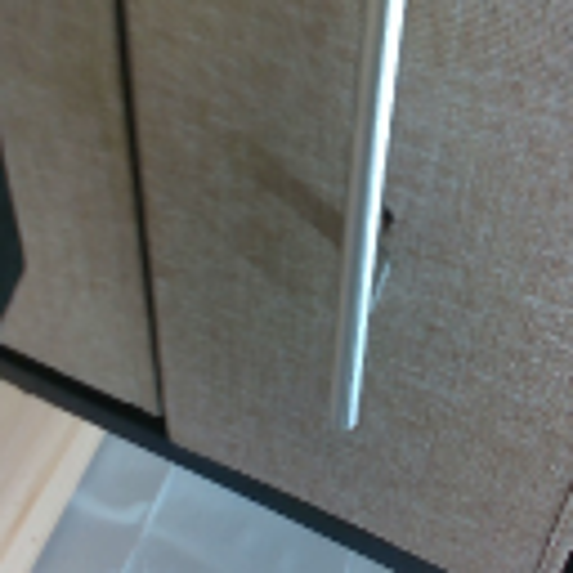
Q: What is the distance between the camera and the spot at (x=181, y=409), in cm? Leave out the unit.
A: 29.5
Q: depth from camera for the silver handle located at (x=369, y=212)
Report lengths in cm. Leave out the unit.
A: 16.8
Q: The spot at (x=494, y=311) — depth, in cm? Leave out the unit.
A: 20.0
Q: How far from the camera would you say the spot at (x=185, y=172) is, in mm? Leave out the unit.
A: 230
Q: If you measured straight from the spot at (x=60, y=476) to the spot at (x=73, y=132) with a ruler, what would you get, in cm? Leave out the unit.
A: 46.1
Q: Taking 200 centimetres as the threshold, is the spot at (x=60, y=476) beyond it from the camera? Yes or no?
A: no
